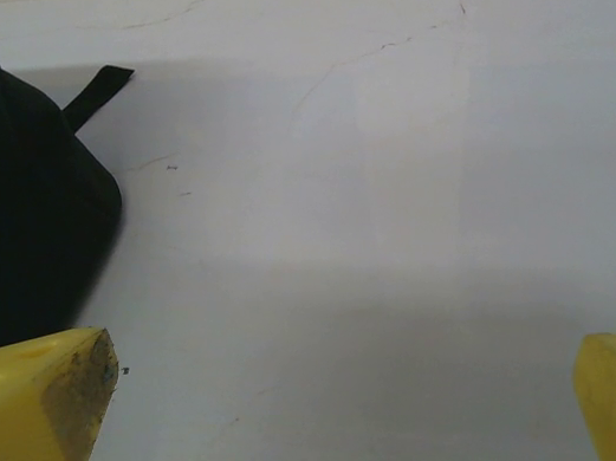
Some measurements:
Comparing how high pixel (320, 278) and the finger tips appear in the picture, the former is higher.
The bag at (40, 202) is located 0.15 m from the end effector's fingertips.
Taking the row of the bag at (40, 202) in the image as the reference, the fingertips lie below it.
